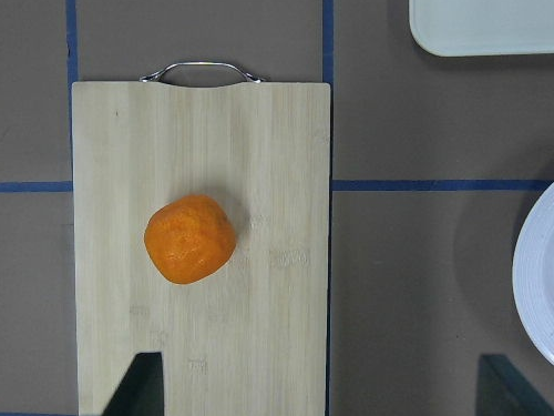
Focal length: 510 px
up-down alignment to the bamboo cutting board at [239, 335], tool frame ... down by 11.9 cm
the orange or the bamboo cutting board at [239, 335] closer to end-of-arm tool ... the orange
